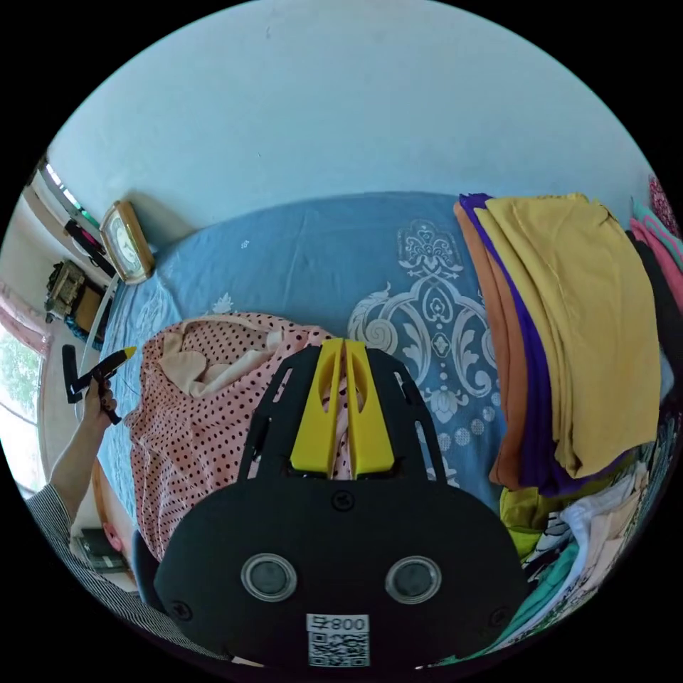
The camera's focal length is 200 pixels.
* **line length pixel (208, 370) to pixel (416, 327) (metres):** 0.410
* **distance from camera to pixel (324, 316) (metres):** 0.336
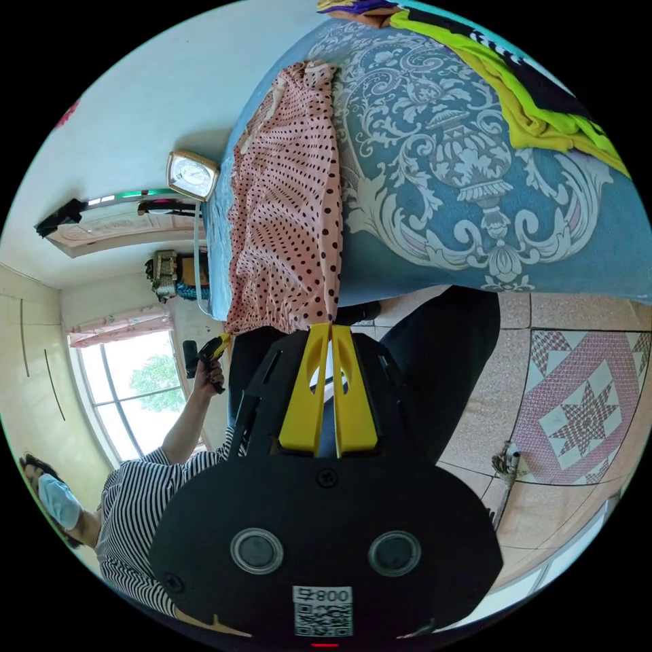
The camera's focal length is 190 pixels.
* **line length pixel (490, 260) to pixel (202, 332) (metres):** 4.343
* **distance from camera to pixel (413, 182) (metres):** 0.150
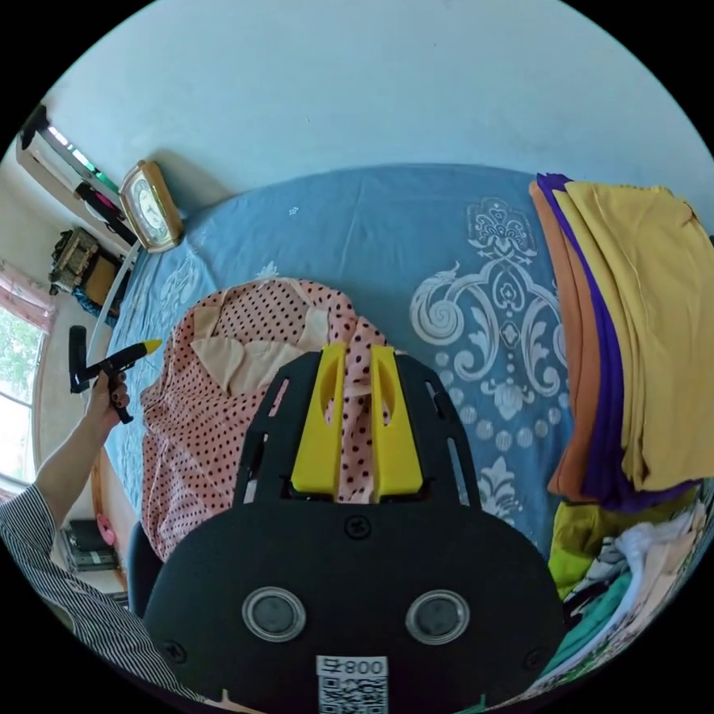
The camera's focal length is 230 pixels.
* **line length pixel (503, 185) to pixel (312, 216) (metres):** 0.421
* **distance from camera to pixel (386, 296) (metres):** 0.336
